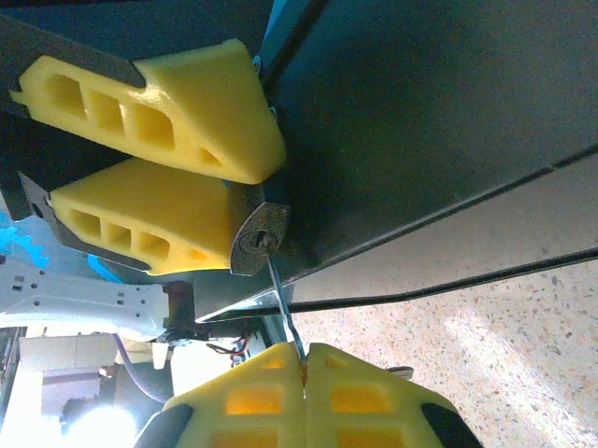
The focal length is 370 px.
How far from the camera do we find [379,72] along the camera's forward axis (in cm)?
8.2

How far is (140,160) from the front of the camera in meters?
0.131

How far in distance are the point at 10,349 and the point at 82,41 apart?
5.861 metres

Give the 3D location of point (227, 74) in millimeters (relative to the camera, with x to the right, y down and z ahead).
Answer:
(-19, -39, 93)

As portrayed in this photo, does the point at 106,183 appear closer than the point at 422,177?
No

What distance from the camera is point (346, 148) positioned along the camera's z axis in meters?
0.091

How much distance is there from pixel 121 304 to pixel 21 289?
10.8cm

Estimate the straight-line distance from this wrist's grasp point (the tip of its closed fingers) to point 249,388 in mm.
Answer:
24

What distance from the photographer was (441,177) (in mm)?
69

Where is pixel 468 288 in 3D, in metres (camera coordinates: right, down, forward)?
(0.116, 0.042, 0.251)

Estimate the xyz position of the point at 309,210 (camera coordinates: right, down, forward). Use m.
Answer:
(0.003, -0.005, 0.103)

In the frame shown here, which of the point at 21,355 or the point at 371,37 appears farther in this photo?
the point at 21,355

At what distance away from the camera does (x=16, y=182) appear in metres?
0.120

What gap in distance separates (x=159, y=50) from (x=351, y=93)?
0.047 metres

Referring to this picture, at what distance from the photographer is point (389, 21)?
0.262ft

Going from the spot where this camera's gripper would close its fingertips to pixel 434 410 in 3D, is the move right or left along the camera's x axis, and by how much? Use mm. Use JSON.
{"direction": "right", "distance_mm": 21}

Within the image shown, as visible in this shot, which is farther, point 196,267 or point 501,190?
point 196,267

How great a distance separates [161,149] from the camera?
92 mm

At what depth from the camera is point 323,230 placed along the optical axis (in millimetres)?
98

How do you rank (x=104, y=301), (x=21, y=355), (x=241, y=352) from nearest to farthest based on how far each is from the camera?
(x=104, y=301) < (x=241, y=352) < (x=21, y=355)

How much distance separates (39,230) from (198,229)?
741 millimetres

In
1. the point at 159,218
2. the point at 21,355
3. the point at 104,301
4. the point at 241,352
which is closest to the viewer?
the point at 159,218

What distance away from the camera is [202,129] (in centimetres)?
8.5

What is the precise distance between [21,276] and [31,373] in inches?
211.29

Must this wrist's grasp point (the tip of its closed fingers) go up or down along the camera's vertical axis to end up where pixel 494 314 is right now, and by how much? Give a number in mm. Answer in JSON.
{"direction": "down", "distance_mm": 21}

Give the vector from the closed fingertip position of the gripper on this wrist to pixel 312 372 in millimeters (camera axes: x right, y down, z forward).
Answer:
(1, -5, -19)

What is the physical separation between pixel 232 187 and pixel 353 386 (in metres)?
0.068
